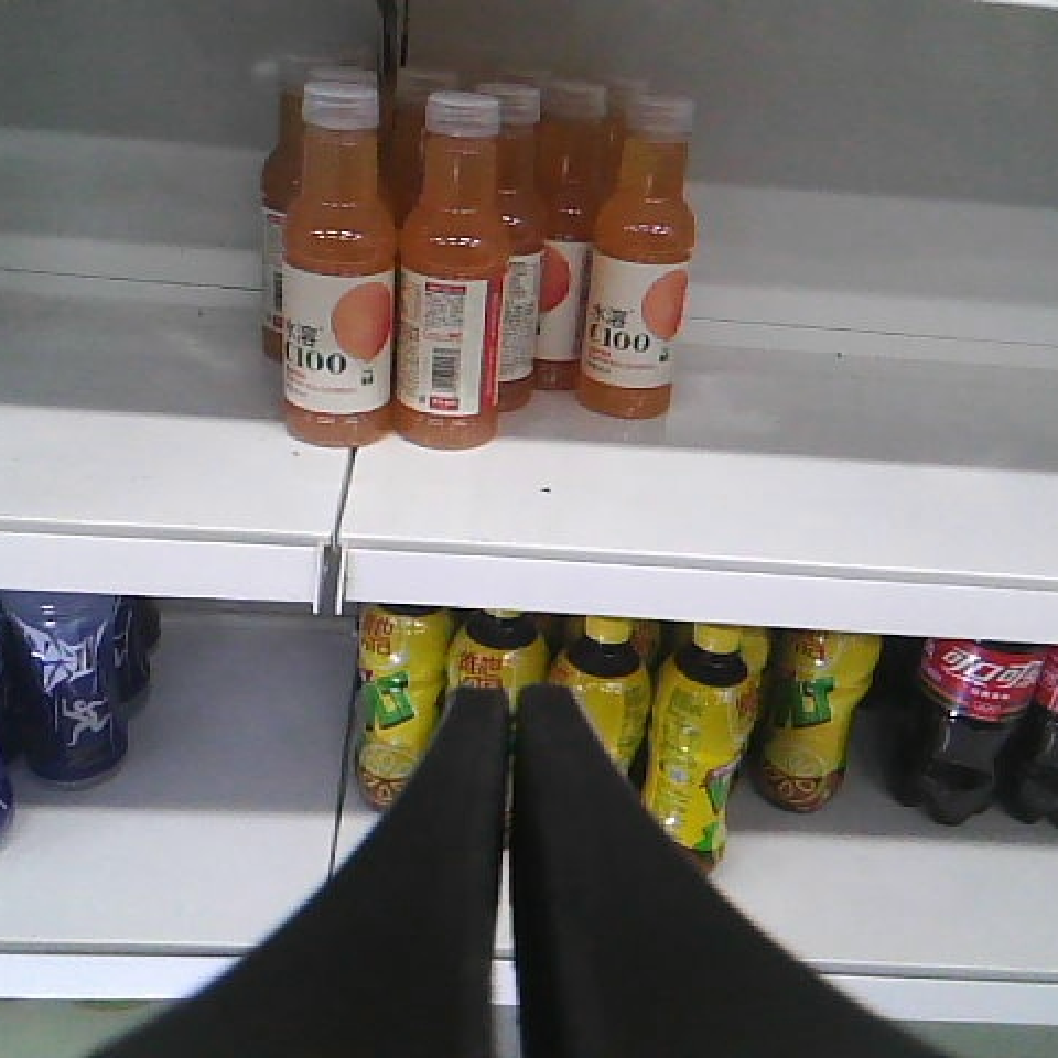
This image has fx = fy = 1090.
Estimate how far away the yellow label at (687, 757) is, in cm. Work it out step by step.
True size: about 5.4 cm
Endpoints: (651, 749), (734, 769)
Apparent size = sqrt((734 - 651)^2 + (769 - 749)^2) = 85 px
Depth = focal length * true size / apparent size = 1090 * 5.4 / 85 = 69.2 cm
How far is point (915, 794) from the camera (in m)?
0.834
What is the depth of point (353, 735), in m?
0.868
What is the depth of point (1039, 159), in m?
0.812
